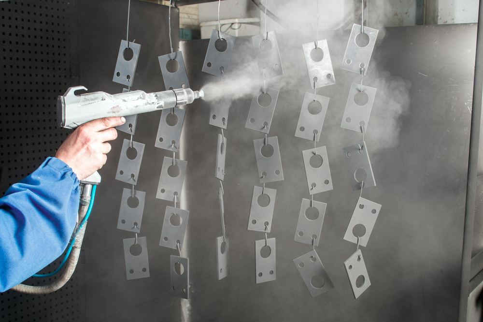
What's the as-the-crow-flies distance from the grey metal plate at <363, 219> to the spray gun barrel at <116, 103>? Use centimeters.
68.5 cm.
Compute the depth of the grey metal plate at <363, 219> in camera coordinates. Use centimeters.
120.6 cm.
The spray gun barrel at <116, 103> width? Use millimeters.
48 mm.
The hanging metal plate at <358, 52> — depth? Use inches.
44.8 in.
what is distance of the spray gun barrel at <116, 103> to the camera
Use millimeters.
1097 mm.
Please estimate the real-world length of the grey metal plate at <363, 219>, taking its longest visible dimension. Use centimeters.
11.7 cm.
